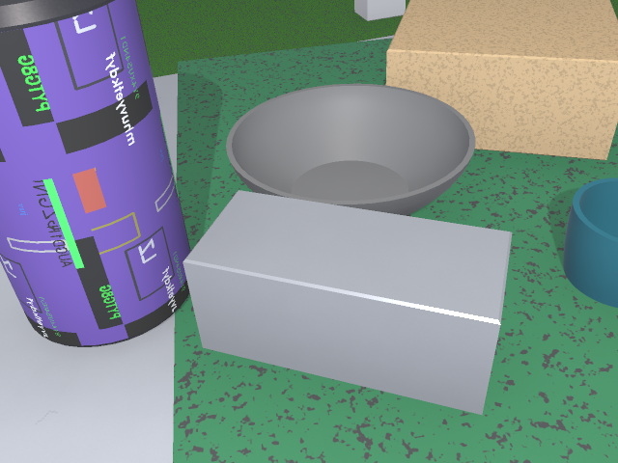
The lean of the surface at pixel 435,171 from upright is 45 degrees.
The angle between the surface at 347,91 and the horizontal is 72 degrees.
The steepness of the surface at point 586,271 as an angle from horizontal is 84 degrees.
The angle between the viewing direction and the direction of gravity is 53 degrees.
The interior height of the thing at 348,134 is 0.03m.
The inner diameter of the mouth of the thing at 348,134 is 0.10m.
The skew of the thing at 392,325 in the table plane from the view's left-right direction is 19 degrees.
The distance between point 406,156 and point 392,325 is 0.14m.
